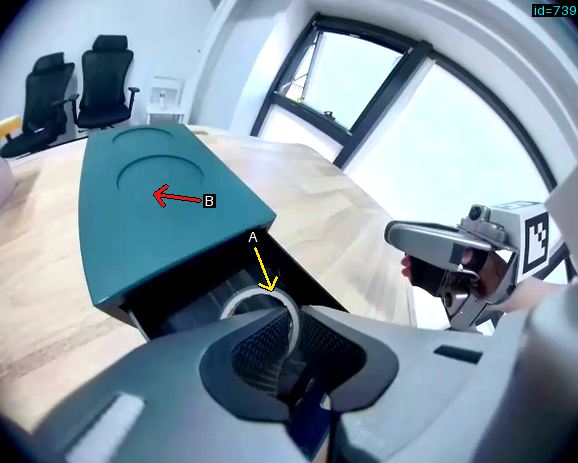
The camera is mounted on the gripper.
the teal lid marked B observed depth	102 mm
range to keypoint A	107 mm
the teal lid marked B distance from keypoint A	120 mm
